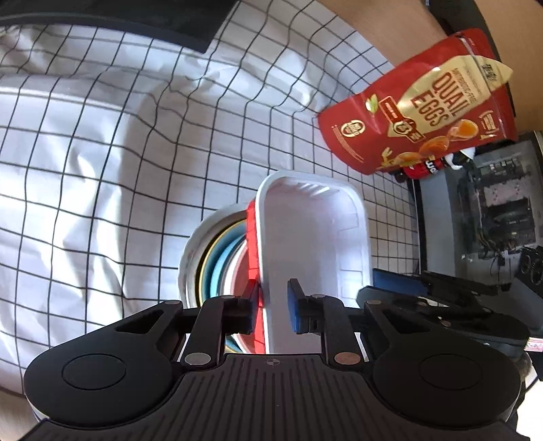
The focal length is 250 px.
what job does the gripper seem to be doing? handling a white container near some bowls
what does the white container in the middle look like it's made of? it looks like smooth, hard plastic.
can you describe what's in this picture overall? a black gripper reaches in from the bottom over a white cloth with a dark grid pattern, with a white container and some nested round bowls in front of it. a shiny red food bag lies toward the upper right, and more black robotic-looking hardware shows at the right edge.
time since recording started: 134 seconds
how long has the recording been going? 134 seconds
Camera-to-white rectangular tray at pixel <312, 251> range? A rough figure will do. About 20 centimetres
